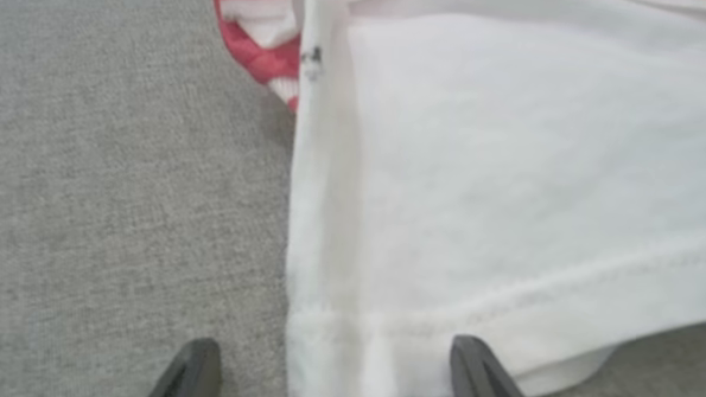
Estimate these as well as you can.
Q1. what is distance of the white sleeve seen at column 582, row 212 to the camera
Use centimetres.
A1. 11.3 centimetres

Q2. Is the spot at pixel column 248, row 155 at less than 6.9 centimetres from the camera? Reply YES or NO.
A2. NO

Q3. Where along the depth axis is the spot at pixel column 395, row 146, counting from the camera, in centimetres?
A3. 12.4 centimetres

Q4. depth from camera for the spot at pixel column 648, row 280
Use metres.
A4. 0.104 metres

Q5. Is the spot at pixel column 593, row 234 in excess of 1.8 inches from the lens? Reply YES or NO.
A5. YES

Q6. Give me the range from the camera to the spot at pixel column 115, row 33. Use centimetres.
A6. 18.5 centimetres

